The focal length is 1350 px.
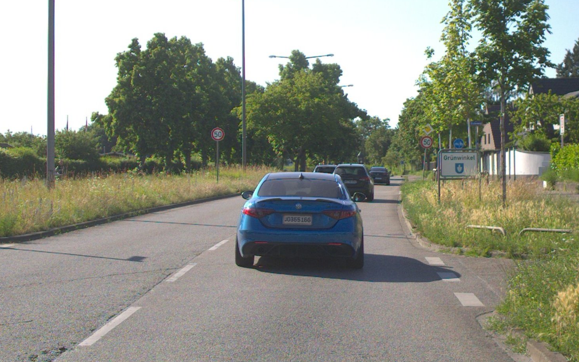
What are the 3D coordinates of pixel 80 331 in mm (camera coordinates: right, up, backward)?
(-1957, -1397, -12622)

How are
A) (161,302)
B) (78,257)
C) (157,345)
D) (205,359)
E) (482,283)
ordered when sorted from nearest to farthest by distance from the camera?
(205,359), (157,345), (161,302), (482,283), (78,257)

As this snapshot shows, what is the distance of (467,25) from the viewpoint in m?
36.9

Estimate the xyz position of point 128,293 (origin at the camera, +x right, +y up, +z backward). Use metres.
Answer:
(-1.93, -1.34, -16.17)

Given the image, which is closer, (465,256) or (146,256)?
(146,256)

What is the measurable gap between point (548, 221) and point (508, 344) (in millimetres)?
12585

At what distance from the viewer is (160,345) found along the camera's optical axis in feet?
38.5

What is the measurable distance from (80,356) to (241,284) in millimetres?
6505

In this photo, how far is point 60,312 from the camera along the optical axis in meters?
14.2

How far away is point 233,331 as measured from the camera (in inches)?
505

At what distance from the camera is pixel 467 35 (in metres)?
36.5

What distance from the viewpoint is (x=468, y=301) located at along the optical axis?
1603 centimetres

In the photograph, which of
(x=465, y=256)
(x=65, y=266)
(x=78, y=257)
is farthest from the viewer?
(x=465, y=256)

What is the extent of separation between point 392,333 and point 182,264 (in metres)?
7.69

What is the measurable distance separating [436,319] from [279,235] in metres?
4.84

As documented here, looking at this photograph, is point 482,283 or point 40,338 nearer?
point 40,338

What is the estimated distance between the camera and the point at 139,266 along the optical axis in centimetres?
2030

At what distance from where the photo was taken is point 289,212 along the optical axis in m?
18.5

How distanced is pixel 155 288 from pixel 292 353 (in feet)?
18.5

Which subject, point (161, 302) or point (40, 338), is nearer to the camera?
point (40, 338)

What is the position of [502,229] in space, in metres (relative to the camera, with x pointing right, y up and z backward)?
(3.78, -0.86, -23.84)

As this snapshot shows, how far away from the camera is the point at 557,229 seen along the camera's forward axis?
75.5 ft

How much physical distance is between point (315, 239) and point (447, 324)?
196 inches
